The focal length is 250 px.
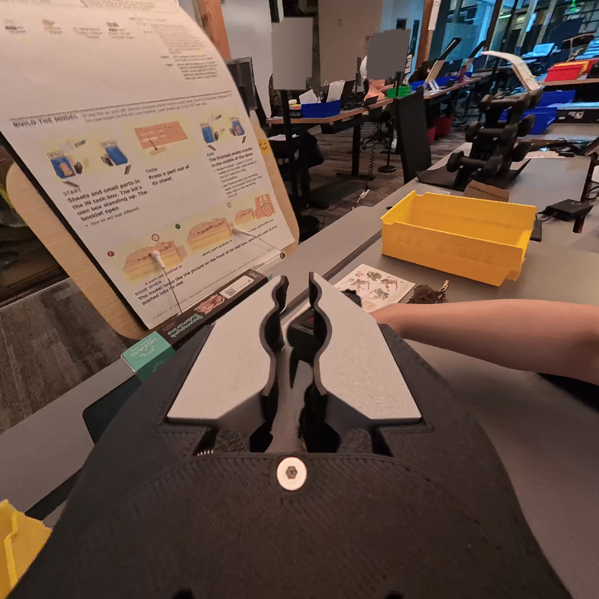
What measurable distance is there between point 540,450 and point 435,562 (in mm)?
414

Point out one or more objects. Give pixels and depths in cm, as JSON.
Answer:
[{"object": "forearm", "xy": [485, 330], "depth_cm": 30.9}, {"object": "instruction board", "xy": [129, 162], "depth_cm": 30.1}, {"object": "printed leaflet", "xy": [373, 286], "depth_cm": 57.4}, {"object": "yellow bin", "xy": [453, 239], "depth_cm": 52.8}, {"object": "kit box", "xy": [207, 312], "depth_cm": 30.4}]

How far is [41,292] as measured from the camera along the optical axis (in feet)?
6.720

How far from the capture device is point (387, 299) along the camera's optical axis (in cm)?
53.7

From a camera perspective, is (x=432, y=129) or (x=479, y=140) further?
(x=432, y=129)

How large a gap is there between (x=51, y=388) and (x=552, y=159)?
274.6 centimetres

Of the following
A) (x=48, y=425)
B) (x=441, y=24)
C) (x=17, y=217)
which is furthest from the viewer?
(x=441, y=24)

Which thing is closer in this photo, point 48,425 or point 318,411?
point 318,411

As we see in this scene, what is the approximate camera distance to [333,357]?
8.1 cm

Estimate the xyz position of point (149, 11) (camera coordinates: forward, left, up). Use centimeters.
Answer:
(33.3, 19.8, 38.2)

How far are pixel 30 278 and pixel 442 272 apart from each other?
2.941 metres

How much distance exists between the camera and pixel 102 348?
1.507m

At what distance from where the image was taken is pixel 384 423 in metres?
0.063

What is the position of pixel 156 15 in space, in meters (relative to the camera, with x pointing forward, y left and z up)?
(0.335, 0.191, 0.378)

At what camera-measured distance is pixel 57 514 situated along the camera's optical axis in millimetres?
308

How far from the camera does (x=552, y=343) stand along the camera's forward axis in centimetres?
29.6

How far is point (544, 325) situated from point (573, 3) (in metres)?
7.224

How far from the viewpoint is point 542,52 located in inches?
156.72
